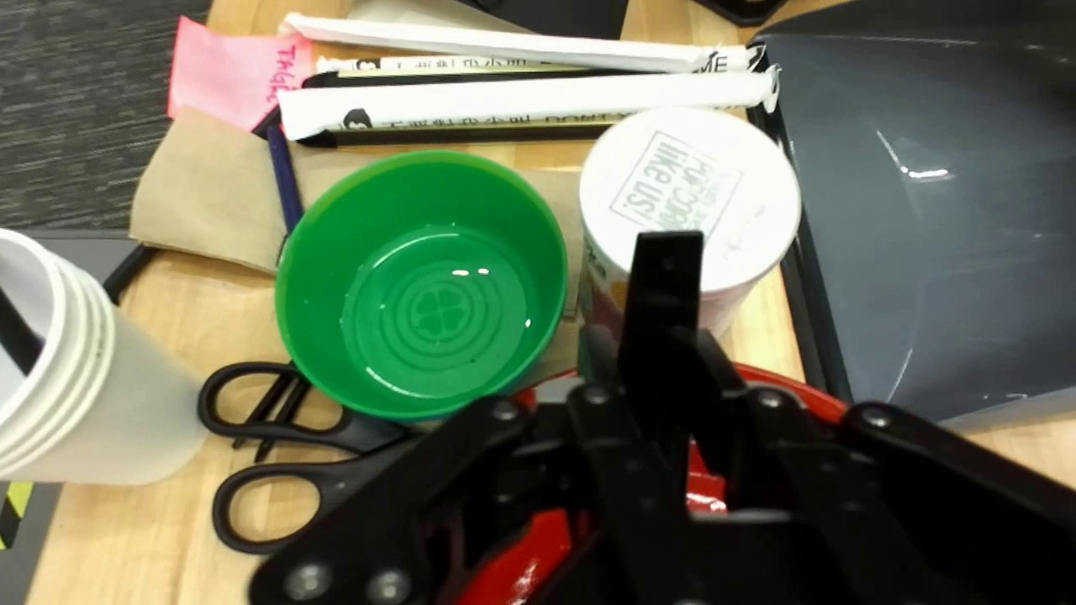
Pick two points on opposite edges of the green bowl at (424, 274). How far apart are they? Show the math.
True size: about 12.1 cm
Edges: (283, 341), (558, 228)
Size in pixels = sqrt((558 - 283)^2 + (341 - 228)^2) = 297 px
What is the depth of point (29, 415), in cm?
18.4
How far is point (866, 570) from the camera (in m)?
0.074
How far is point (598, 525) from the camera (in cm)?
9.0
